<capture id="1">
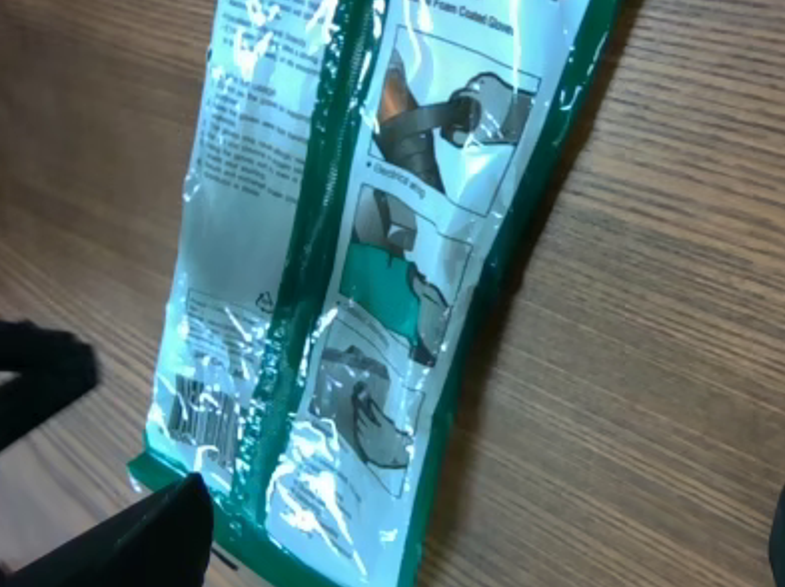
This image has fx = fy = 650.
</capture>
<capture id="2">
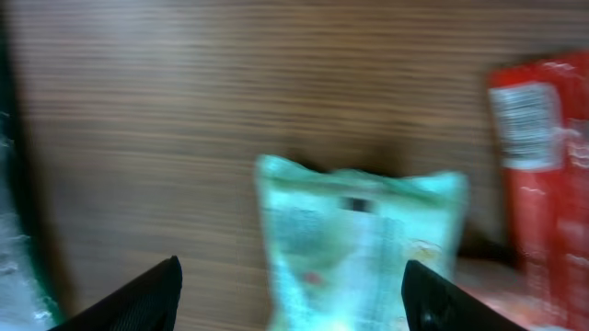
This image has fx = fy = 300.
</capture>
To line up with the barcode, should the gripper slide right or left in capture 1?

Left.

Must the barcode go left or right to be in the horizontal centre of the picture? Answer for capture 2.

Left.

